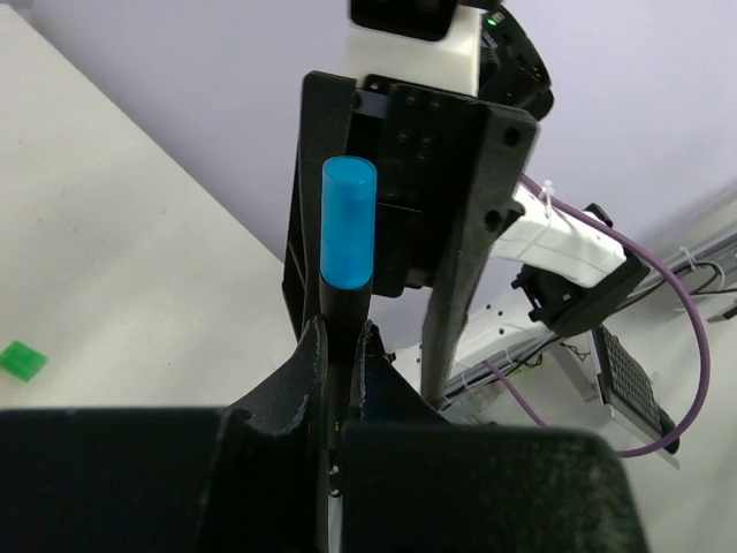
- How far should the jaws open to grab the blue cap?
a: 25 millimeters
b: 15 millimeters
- b
